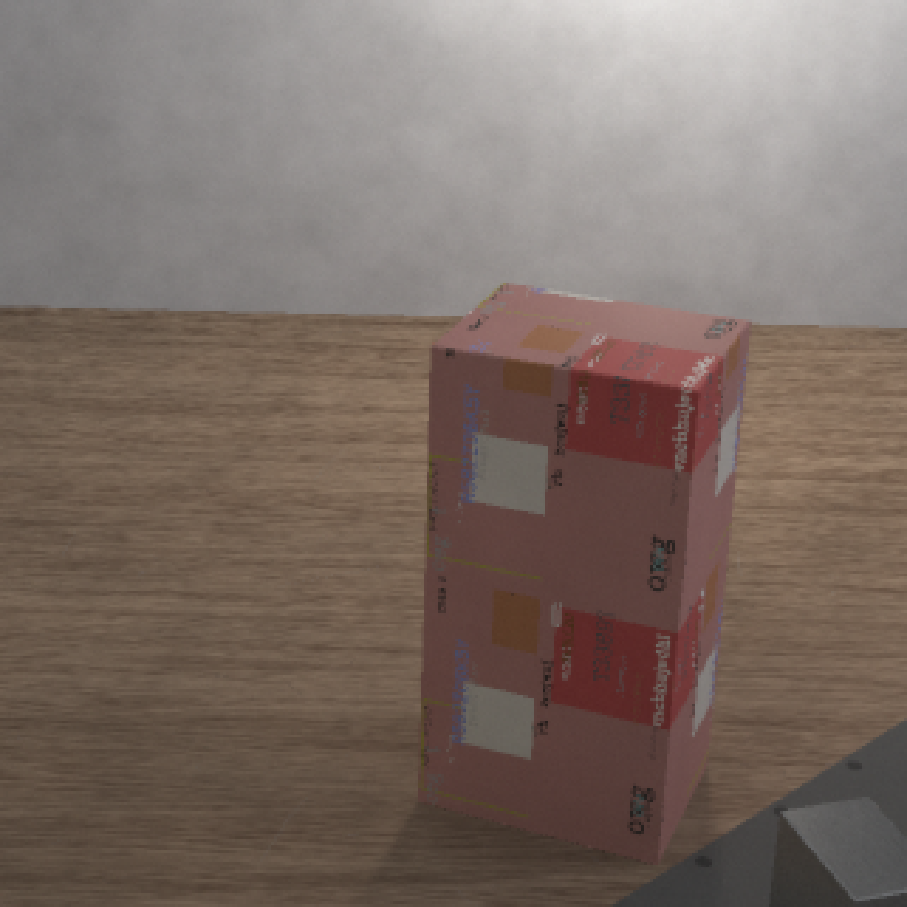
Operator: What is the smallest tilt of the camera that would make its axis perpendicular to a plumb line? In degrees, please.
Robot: 25°
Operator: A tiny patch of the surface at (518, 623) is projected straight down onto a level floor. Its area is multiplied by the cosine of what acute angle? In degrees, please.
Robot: 90°
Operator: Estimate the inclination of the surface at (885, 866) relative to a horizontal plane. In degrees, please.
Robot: 0°
